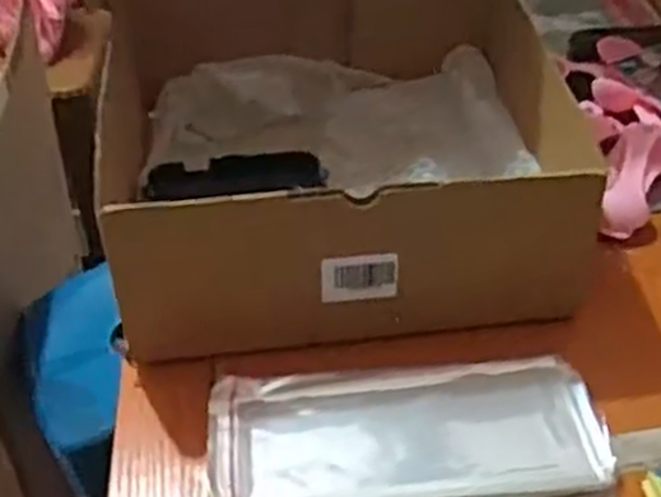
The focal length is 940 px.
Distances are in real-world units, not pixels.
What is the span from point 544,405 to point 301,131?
0.947 feet

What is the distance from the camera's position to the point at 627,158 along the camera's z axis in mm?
627

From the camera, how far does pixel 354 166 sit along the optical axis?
63.9cm

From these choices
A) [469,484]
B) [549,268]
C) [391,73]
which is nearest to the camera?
[469,484]

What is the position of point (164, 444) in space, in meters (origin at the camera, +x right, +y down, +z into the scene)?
(-0.083, 0.098, 0.474)

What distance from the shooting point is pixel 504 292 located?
544 mm

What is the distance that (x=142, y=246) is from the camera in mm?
482

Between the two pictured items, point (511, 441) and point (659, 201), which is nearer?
point (511, 441)

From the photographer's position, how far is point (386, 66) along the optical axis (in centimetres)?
69.9

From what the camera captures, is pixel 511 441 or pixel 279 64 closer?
pixel 511 441

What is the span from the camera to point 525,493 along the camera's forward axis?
438 mm

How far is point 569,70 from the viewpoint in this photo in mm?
731

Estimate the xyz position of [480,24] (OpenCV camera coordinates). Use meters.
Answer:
(0.108, -0.160, 0.669)

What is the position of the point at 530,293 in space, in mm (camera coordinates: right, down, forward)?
(117, 27, 542)

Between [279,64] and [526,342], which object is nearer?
[526,342]

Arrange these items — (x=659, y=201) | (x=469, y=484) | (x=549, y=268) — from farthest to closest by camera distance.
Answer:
(x=659, y=201) → (x=549, y=268) → (x=469, y=484)

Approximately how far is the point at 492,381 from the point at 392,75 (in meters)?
0.295

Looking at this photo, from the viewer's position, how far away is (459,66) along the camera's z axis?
26.95 inches

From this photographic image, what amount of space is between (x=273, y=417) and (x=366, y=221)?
12.6 centimetres

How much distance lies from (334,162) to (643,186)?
208 mm

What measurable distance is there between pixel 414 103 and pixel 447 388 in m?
0.268

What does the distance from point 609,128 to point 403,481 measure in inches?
13.89

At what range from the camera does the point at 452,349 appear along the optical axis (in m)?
0.548
